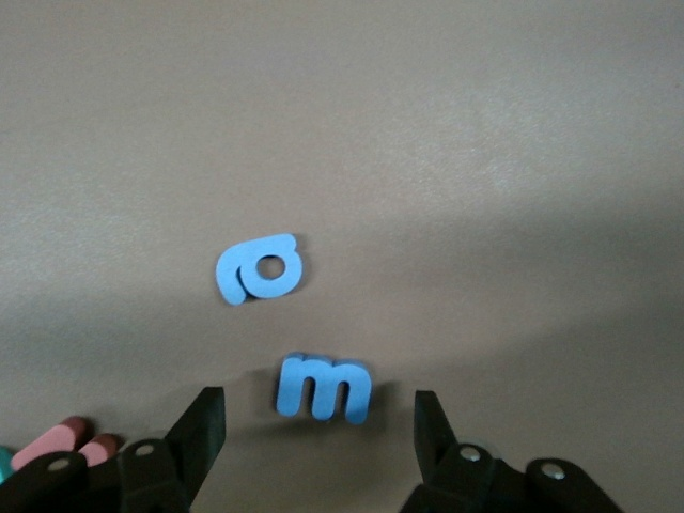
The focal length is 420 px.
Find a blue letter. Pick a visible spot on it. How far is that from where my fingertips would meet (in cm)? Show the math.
Where the fingertips would meet: at (319, 417), depth ~ 16.4 cm
Blue letter: at (328, 374), depth ~ 16.4 cm
Forward = object depth - fingertip depth = 16.4 - 16.4 = 0.0 cm
Right of the fingertips ~ 0.4 cm
Down from the fingertips ~ -1.7 cm
Straight-line distance = sqrt(forward**2 + right**2 + down**2) = sqrt(0.0**2 + 0.4**2 + (-1.7)**2) = 1.7 cm
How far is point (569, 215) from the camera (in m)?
0.176
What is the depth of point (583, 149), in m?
0.175
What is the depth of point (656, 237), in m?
0.180
